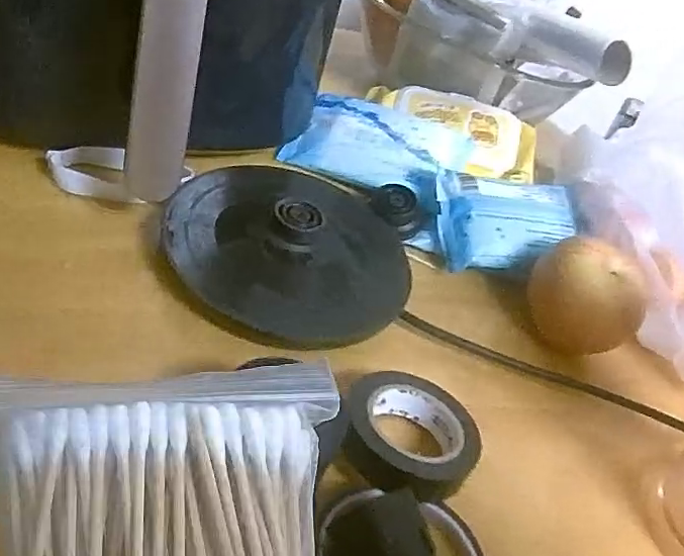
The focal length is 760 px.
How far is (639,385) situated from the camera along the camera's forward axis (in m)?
0.449

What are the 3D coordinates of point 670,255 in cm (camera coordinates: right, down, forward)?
(22.5, -2.5, 48.5)

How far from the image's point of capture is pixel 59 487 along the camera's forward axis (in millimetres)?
124

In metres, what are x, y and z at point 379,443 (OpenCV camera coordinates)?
(0.017, 0.069, 0.318)

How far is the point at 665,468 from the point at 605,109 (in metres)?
0.286

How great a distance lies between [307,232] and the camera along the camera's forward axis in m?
0.390

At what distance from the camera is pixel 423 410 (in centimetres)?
35.9

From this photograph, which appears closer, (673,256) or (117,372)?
(117,372)

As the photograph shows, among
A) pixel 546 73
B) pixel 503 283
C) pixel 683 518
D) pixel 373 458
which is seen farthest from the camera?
pixel 546 73

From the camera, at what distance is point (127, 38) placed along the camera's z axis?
1.273ft

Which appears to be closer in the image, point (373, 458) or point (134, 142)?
point (373, 458)

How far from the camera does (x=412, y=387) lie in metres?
0.358

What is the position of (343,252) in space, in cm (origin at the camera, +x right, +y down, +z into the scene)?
(0.1, -1.4, 41.6)

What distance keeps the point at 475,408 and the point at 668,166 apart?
218 mm

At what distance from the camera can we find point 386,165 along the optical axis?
0.486m

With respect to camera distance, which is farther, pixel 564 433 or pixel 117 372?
pixel 564 433

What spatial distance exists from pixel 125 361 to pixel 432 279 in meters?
0.193

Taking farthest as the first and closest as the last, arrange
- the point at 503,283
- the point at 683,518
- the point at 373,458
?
the point at 503,283 > the point at 683,518 > the point at 373,458

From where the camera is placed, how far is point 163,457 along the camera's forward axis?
13.0cm

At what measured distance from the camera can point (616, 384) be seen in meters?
0.441

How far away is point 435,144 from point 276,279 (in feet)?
0.570

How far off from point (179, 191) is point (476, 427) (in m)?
0.202

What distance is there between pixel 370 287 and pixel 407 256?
0.043 m
